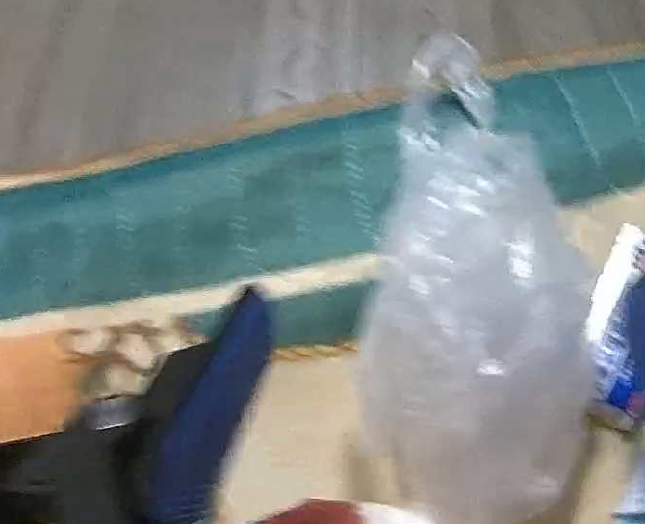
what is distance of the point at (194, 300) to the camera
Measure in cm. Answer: approximately 17.7 centimeters
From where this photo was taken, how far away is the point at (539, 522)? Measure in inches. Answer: approximately 5.8 inches
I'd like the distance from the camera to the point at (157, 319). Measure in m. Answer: approximately 0.177 meters
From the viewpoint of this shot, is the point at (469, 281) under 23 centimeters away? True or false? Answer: true
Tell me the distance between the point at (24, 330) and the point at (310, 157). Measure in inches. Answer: approximately 4.5 inches
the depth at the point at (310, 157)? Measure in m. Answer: approximately 0.183 meters
